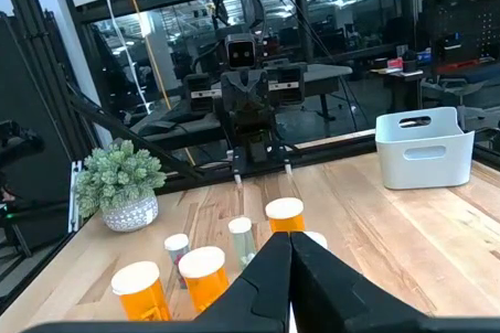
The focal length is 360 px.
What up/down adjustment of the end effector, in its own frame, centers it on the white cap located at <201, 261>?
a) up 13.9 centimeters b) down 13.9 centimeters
b
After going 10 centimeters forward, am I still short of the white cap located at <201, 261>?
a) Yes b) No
a
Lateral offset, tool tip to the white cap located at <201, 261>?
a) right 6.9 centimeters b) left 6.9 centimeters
b
